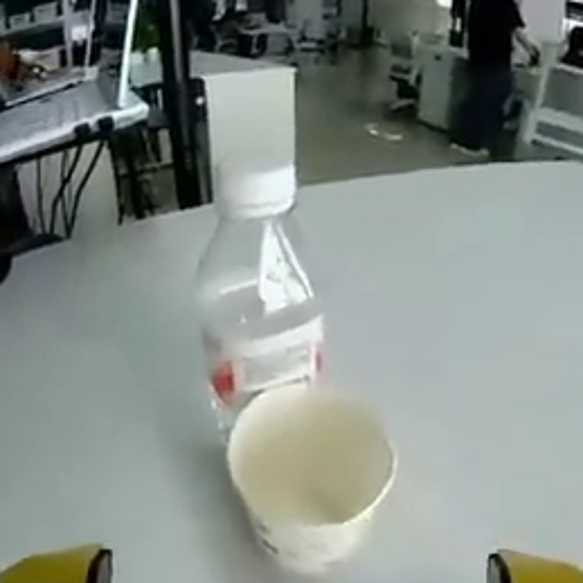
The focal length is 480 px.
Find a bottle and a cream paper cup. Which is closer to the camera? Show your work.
Bottle: pixel (259, 309), depth: about 19.3 cm
Cream paper cup: pixel (309, 453), depth: about 22.6 cm
Compare the depths: 19.3 < 22.6
Closer to the camera: bottle
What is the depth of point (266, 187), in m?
0.169
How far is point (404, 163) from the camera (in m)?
2.831
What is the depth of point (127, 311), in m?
0.399
